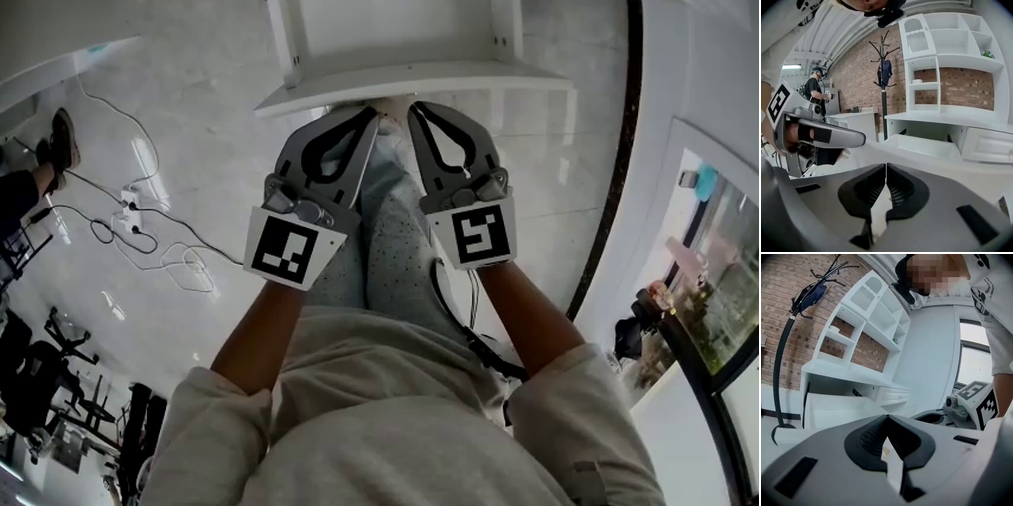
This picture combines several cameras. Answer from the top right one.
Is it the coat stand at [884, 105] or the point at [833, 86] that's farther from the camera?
point at [833, 86]
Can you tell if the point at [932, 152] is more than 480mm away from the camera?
no
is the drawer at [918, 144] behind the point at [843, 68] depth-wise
no
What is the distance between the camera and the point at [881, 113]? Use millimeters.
1283
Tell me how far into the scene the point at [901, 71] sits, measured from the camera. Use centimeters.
93
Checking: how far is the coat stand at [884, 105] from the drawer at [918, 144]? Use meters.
0.58
